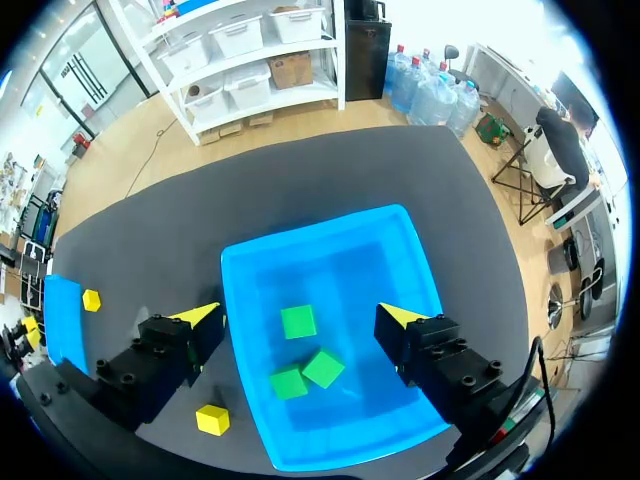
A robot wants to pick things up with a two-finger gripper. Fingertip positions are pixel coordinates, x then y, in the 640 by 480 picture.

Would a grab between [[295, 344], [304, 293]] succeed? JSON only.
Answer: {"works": true}

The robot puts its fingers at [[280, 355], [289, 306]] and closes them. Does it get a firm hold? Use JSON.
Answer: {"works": false, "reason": "blocked"}

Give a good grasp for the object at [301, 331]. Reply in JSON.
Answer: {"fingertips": [[279, 323], [326, 316]]}

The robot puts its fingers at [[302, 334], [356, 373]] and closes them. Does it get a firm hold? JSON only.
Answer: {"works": false, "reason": "blocked"}

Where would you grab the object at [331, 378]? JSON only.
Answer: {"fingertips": [[306, 382], [345, 343]]}

